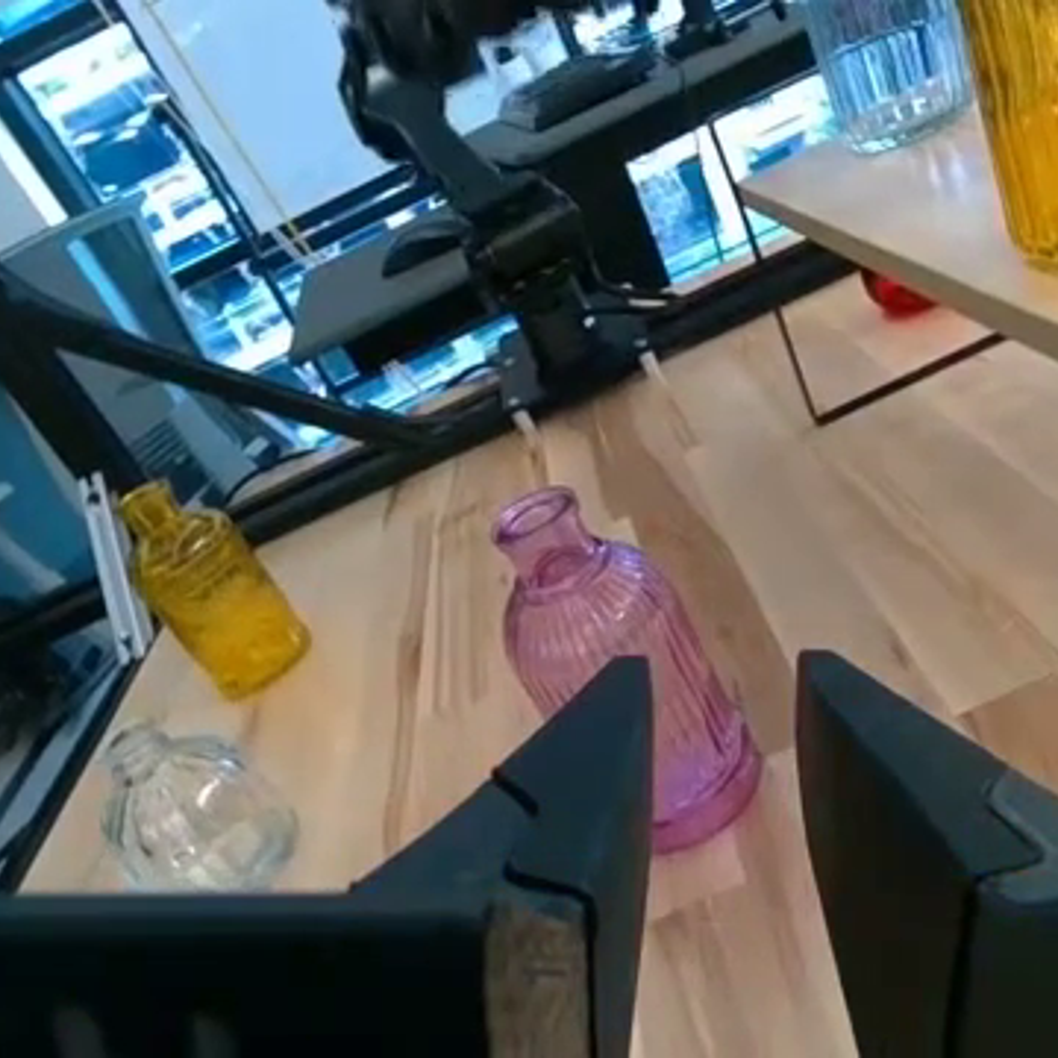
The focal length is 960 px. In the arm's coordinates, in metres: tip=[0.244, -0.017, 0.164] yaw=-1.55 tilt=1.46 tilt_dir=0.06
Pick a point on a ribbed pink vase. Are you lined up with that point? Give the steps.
Ribbed pink vase: at (595, 606)
Going straight down, the gripper lands: below the picture
Offset right in the picture ≈ -0.056 m
Offset up in the picture ≈ 0.161 m
Picture right, in the arm's axes = (cos(yaw), sin(yaw)) = (cos(-1.55), sin(-1.55)) = (0.021, -1.000)
Picture up, in the arm's axes = (-sin(yaw), cos(yaw)) = (1.000, 0.021)
Move = offset right · picture right + offset up · picture up = -0.056 · (0.021, -1.000) + 0.161 · (1.000, 0.021) = (0.160, 0.059) m
Goal = tip + move = (0.244, -0.017) + (0.160, 0.059) = (0.404, 0.042) m
Distance to move = √(0.160² + 0.059²) = 0.171 m
Lined up (within 0.02 m)? 0.171 ≥ 0.02, so no
